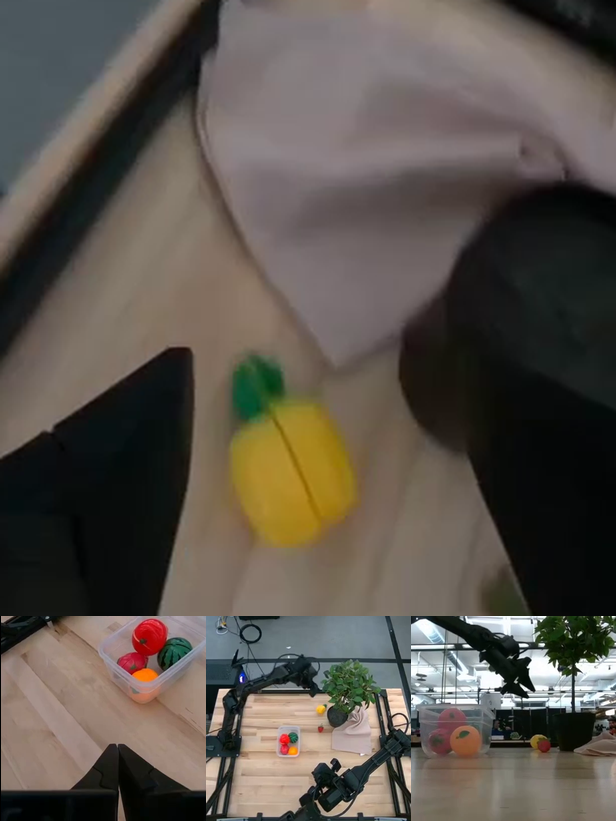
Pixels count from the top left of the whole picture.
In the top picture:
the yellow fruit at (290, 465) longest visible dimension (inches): 3.0
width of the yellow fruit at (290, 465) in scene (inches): 1.7
